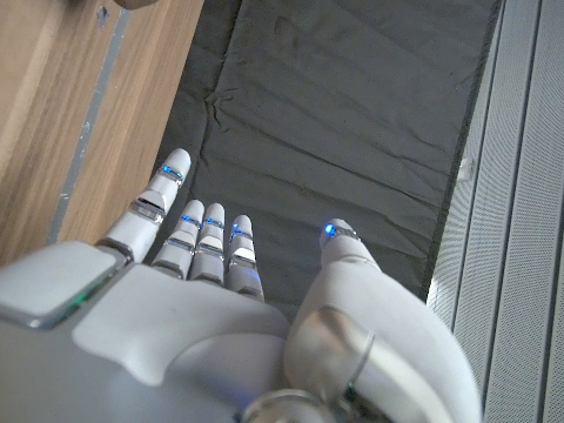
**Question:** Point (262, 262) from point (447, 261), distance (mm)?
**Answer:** Best guess: 1497 mm.

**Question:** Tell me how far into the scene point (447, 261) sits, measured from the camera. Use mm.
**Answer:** It's roughly 1711 mm from the lens.

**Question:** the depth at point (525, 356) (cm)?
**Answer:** It's 126.9 cm away.

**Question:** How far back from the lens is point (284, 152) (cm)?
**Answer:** That's 70.2 cm.

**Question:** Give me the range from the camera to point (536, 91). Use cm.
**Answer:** I'd estimate 155.7 cm.

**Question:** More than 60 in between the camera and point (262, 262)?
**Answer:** no

